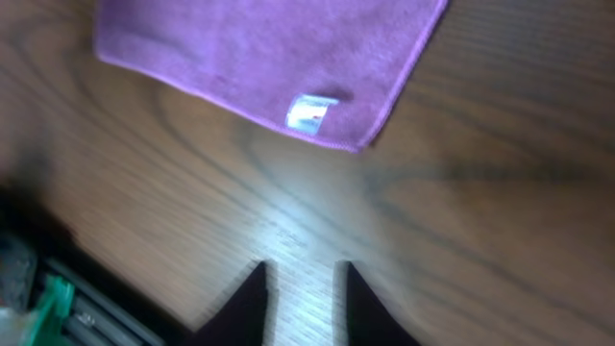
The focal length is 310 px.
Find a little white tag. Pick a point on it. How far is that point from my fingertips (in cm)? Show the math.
Where the fingertips would meet: at (303, 286), depth: about 9.5 cm
Little white tag: at (309, 111), depth: about 19.2 cm
Ahead = object depth - fingertip depth = 19.2 - 9.5 = 9.7 cm
Right of the fingertips: about 0.3 cm
Down from the fingertips: about -7.2 cm
Distance = sqrt(ahead^2 + right^2 + down^2) = sqrt(9.7^2 + 0.3^2 + (-7.2)^2) = 12.1 cm
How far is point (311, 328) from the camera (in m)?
0.204
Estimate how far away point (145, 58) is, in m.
0.242
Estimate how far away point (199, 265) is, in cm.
23.8
